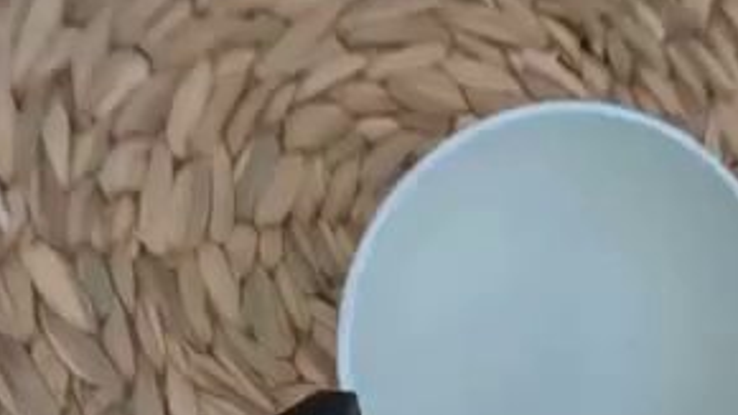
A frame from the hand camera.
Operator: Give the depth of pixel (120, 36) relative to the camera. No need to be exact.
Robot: 31 cm
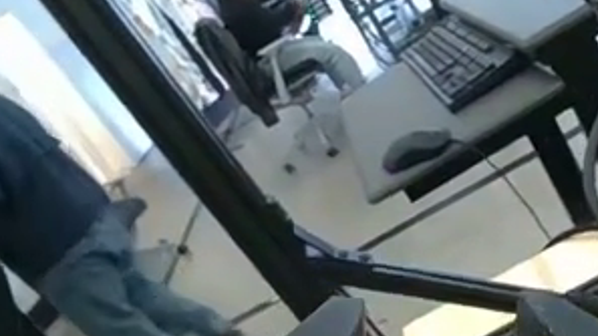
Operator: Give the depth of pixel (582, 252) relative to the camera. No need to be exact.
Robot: 70 cm
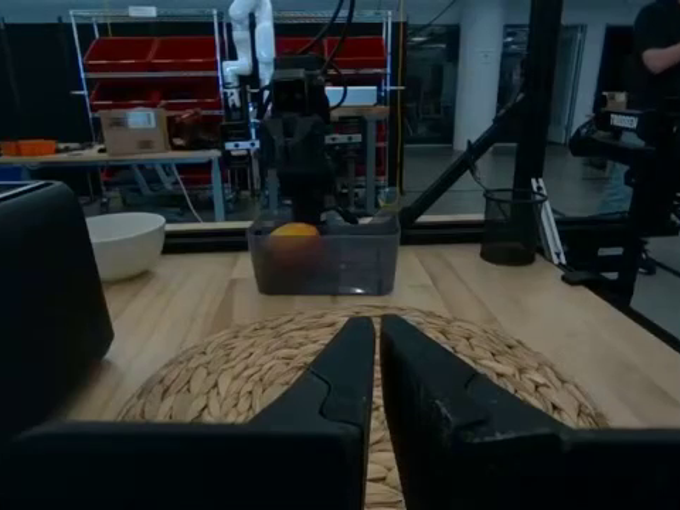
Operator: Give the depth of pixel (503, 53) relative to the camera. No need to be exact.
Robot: 459 cm
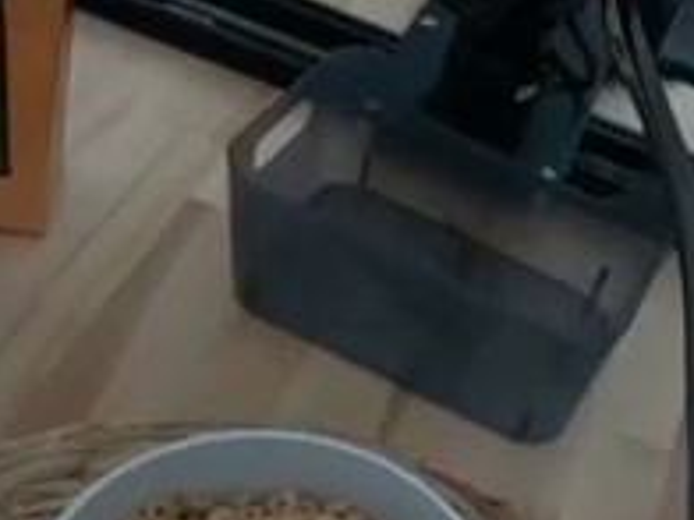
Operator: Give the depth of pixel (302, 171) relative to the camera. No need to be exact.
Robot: 62 cm
